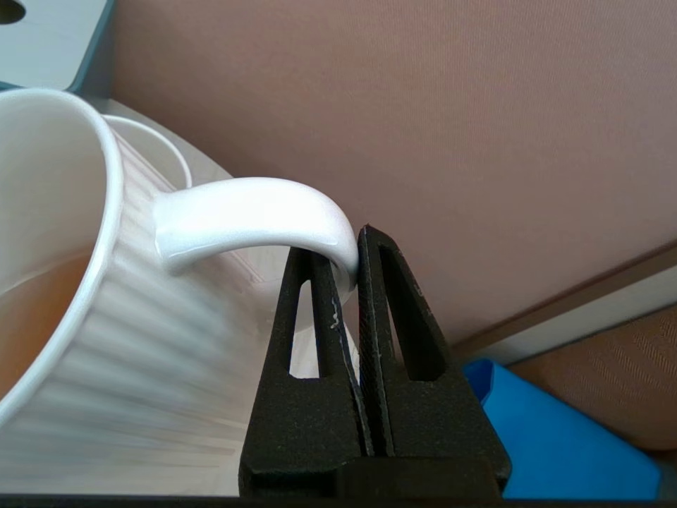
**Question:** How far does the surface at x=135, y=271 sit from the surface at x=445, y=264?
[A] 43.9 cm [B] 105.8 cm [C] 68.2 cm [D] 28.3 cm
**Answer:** [A]

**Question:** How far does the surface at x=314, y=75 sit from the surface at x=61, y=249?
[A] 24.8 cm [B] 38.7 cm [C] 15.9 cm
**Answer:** [A]

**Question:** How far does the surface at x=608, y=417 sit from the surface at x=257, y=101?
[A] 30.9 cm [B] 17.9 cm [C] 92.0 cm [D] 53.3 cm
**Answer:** [D]

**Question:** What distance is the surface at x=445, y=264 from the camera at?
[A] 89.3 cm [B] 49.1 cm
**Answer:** [B]

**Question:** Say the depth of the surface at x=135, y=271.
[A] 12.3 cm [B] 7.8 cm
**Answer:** [B]

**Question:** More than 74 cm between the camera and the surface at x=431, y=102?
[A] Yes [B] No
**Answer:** [B]

